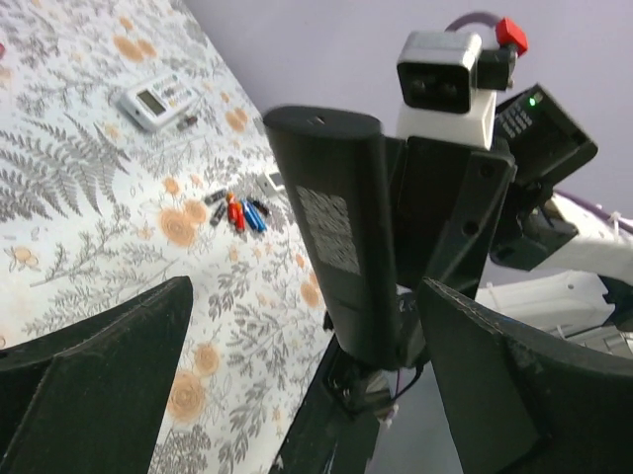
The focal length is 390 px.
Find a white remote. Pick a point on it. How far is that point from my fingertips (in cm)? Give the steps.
Where the fingertips would meet: pixel (305, 287), depth ≈ 14.9 cm
White remote: pixel (159, 99), depth ≈ 45.7 cm
Ahead = object depth − fingertip depth = 45.7 − 14.9 = 30.8 cm
Right of the fingertips ≈ -17.6 cm
Down from the fingertips ≈ -18.6 cm
Total distance = √(ahead² + right² + down²) = √(30.8² + (-17.6)² + (-18.6)²) = 40.1 cm
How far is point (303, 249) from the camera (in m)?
0.603
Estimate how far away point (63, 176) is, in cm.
33.0
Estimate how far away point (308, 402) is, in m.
0.440
